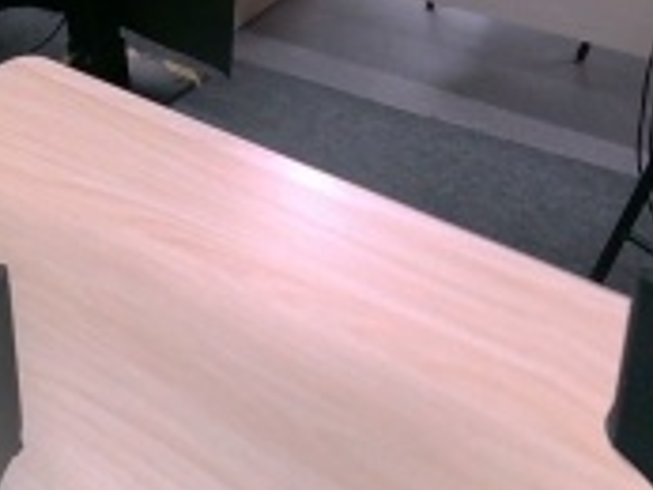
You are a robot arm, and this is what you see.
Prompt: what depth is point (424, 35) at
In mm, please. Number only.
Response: 2033

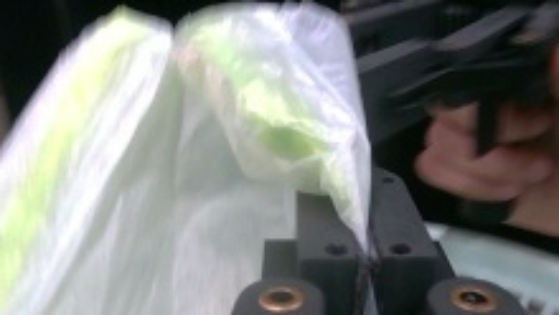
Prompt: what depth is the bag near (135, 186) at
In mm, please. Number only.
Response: 134

